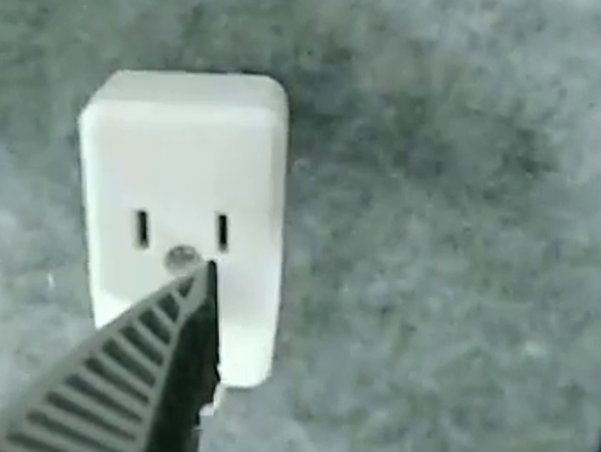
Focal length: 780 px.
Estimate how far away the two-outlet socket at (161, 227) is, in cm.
12.7
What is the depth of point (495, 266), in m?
0.14
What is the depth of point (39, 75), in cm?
12.5
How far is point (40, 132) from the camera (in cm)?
12.9
